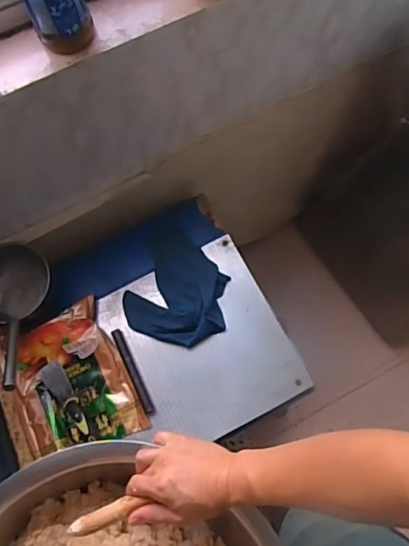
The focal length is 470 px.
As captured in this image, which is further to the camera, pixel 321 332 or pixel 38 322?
pixel 321 332

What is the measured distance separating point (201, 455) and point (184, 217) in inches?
23.29

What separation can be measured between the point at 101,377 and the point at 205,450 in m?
0.46

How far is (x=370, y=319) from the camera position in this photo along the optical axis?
1.43 meters

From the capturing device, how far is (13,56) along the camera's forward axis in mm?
723

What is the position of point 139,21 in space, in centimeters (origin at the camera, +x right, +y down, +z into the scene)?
(-10.2, -39.5, 72.8)

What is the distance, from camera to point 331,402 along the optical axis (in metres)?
1.40

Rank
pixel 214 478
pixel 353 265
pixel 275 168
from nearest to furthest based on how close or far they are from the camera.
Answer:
pixel 214 478, pixel 275 168, pixel 353 265

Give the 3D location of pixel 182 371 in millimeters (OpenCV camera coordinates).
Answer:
(-44, 196, 964)

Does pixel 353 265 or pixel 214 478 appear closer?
pixel 214 478

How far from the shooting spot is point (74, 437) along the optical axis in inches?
36.64

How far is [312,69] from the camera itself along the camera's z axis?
98.9 cm

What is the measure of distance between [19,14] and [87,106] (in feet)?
0.54

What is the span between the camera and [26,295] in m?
1.06

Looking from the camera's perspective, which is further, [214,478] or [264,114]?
[264,114]

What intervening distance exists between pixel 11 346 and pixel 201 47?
63.1 centimetres

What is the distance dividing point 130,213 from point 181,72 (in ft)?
1.08

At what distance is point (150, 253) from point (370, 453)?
70.2 cm

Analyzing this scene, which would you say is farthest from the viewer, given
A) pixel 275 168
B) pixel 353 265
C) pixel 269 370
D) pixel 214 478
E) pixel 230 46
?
pixel 353 265

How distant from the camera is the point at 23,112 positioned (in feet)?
2.39

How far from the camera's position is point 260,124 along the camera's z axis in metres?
1.08

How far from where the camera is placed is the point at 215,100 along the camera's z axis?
0.93 metres

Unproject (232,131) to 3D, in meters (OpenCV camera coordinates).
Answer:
(0.064, -0.317, 1.050)
